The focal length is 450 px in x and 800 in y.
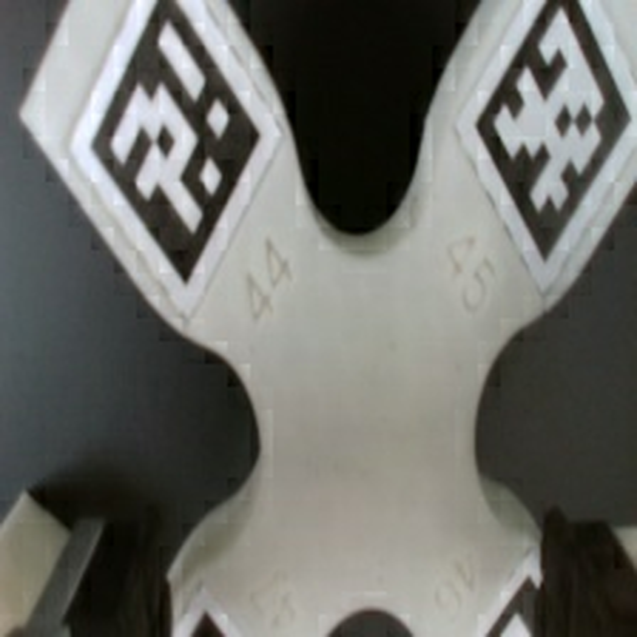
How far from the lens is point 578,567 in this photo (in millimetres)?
73

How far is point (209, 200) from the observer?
79mm

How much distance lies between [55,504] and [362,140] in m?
0.102

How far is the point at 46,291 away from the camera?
11.7 centimetres

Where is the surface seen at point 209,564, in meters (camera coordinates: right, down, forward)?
(-0.022, 0.028, 0.089)

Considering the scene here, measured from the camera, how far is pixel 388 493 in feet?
0.289

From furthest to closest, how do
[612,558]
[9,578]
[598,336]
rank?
[598,336], [9,578], [612,558]

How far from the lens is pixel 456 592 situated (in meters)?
0.091

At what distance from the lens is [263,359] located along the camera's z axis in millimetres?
83

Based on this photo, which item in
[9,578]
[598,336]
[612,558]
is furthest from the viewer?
[598,336]

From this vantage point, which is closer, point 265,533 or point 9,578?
point 265,533

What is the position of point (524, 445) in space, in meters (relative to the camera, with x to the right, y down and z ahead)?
(0.059, 0.022, 0.132)

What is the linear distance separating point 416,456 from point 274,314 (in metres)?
0.032

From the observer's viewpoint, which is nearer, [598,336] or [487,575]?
[487,575]

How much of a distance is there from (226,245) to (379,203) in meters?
0.051

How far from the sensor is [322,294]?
0.270ft

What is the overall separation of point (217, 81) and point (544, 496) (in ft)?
0.380

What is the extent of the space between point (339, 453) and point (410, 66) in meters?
0.060

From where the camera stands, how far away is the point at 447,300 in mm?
83

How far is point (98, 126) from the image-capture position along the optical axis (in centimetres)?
7.6

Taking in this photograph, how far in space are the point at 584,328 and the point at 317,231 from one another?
0.090 meters

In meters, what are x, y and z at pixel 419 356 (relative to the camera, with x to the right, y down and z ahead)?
(0.018, 0.005, 0.085)

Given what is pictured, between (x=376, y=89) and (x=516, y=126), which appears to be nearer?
(x=516, y=126)
